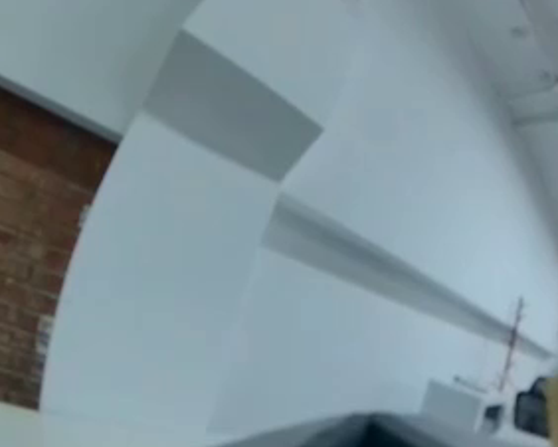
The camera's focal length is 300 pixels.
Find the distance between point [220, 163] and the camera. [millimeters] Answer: 778 mm.
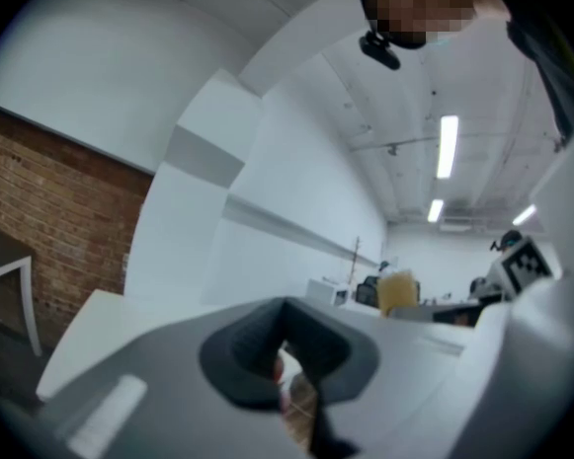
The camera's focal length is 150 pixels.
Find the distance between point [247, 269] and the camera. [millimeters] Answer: 1146 mm.
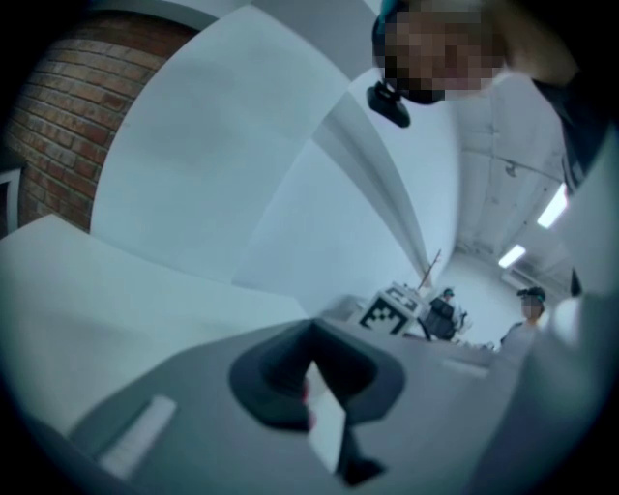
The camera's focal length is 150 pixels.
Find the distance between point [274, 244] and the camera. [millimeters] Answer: 583 mm.
